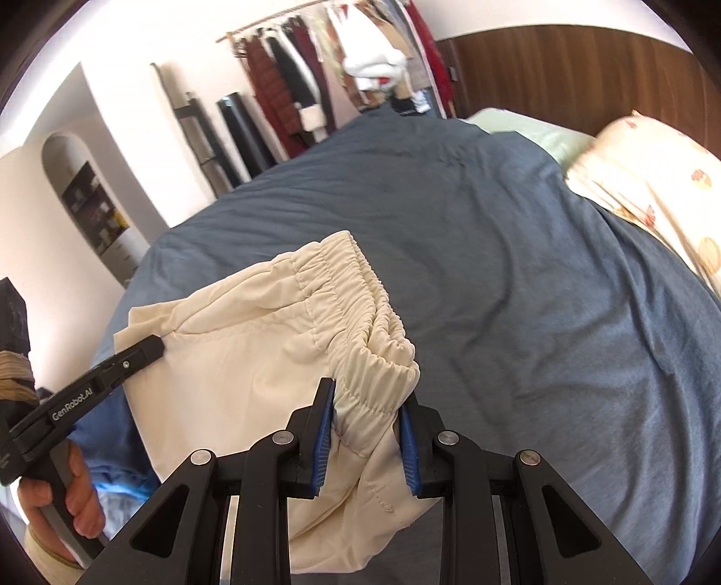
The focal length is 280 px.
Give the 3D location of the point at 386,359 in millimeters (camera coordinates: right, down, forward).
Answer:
(8, 19, 105)

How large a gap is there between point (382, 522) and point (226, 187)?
6.169 feet

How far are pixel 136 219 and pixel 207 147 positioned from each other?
6.261ft

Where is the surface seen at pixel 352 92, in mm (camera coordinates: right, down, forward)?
(-62, -1005, 999)

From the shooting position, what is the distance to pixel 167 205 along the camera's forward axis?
1493 mm

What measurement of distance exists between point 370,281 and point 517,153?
0.549 metres

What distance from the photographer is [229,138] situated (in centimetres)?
130.7

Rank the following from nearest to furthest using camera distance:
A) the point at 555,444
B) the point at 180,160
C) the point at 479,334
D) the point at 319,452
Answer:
the point at 319,452
the point at 555,444
the point at 479,334
the point at 180,160

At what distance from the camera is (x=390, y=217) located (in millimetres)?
535

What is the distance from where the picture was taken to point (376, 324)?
121 mm

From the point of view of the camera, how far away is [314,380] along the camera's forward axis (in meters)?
0.146

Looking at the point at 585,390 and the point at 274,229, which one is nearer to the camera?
the point at 585,390

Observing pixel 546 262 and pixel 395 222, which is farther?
pixel 395 222

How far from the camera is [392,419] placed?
9.7cm

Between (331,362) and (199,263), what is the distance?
776 millimetres

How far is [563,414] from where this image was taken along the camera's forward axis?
0.211 meters

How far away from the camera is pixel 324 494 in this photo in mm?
103

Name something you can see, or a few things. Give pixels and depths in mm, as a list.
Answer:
- elastic waistband (361, 293): 141 mm
